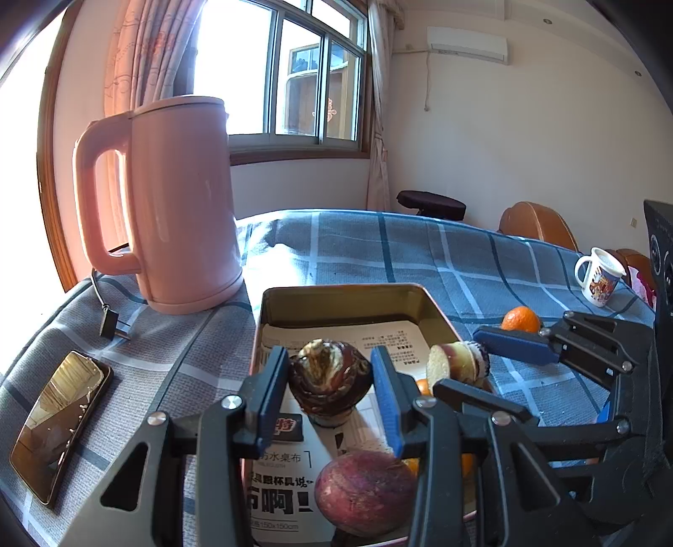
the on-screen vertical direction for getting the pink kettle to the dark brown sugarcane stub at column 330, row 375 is down
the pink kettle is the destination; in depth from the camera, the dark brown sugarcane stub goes farther
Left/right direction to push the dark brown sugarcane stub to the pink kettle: left.
